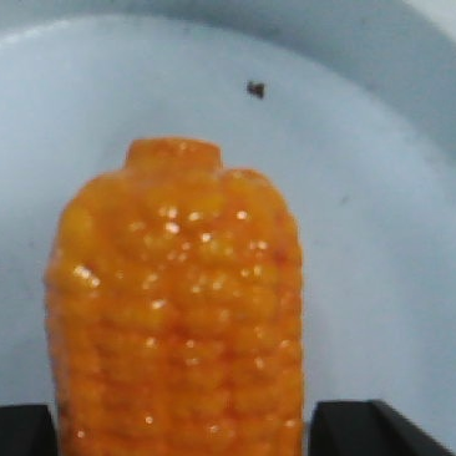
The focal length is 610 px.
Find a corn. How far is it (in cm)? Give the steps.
Pixel: (175, 270)
Endpoints: (54, 371), (301, 366)
Apparent span = sqrt((301 - 54)^2 + (371 - 366)^2) = 247 px
Real span ≈ 3.9 cm
Depth = focal length * real span / apparent span = 610 * 3.9 / 247 = 9.6 cm
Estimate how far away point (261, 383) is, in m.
0.095
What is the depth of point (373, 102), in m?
0.127
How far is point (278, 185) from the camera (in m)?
0.130
